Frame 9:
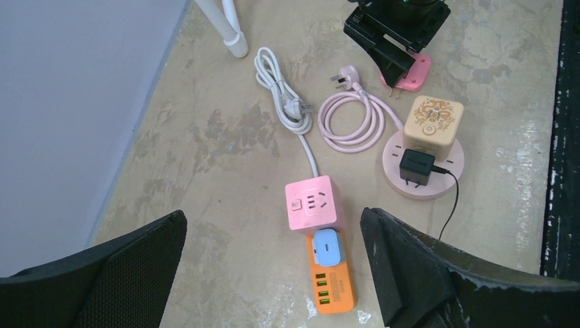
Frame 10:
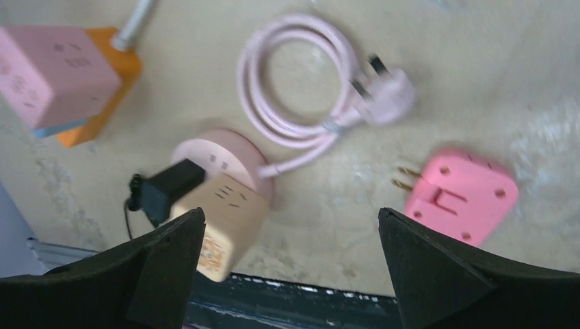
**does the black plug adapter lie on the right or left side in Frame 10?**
left

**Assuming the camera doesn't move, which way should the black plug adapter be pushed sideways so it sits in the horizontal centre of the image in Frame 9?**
left

